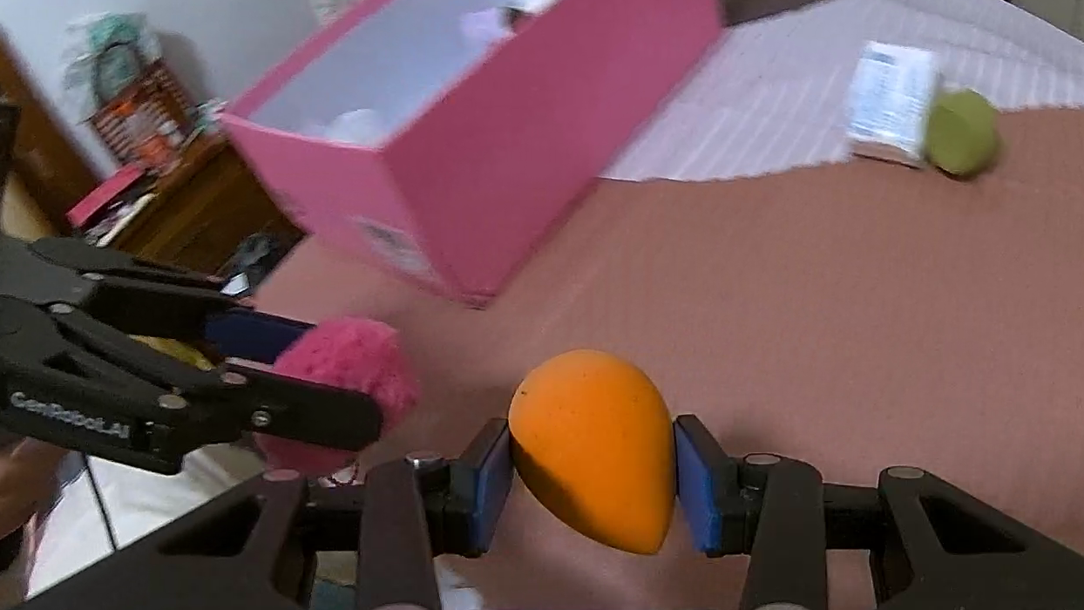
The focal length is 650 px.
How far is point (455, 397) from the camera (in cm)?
30.3
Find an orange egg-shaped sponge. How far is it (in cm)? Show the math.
Pixel: (587, 420)
Edge pixels: (592, 350), (592, 538)
Size in pixels = 538 - 350 = 188 px
Actual size: about 4.1 cm
Depth = focal length * actual size / size in pixels = 650 * 4.1 / 188 = 14.2 cm
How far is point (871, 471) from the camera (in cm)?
21.9
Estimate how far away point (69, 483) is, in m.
0.719
